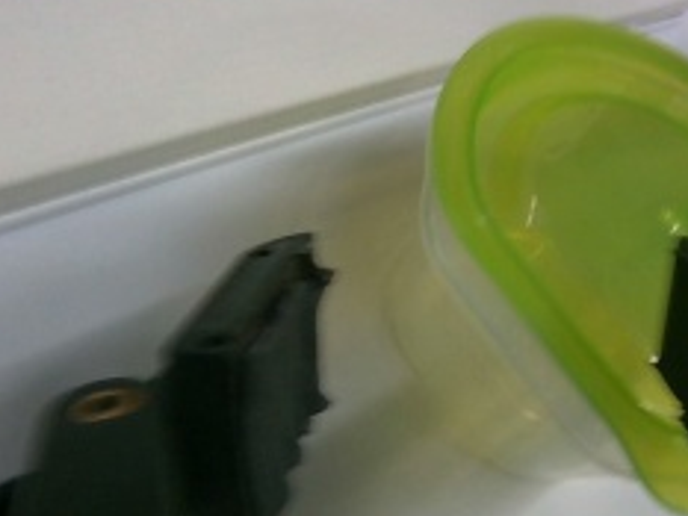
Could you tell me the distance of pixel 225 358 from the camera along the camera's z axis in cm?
7.3

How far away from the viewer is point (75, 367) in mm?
133

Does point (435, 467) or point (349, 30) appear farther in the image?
point (349, 30)

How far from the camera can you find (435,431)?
14.8 cm

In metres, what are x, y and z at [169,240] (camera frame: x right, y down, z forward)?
(-0.039, -0.004, 0.153)

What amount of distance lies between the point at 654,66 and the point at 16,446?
15.0cm

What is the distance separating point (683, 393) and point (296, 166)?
4.64 inches

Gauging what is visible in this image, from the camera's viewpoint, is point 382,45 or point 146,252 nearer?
point 146,252

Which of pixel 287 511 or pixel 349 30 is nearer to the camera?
pixel 287 511

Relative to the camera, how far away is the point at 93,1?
0.162 meters

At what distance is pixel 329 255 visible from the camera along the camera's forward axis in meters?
0.164

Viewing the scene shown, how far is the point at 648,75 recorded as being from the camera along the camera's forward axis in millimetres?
135

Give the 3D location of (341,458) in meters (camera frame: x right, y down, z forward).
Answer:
(0.000, 0.043, 0.138)

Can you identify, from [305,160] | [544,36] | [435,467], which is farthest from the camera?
[305,160]

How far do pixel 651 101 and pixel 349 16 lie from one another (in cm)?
9.4

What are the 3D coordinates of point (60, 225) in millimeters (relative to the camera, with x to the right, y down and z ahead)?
(-60, -7, 147)

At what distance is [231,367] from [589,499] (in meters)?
0.116

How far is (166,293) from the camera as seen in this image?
0.146 meters

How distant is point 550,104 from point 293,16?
92mm

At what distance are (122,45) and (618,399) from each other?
5.34 inches

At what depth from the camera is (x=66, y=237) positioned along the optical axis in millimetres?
146

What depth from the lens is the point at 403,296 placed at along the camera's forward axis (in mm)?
165

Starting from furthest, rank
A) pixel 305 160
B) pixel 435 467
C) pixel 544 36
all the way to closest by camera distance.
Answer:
pixel 305 160 → pixel 435 467 → pixel 544 36
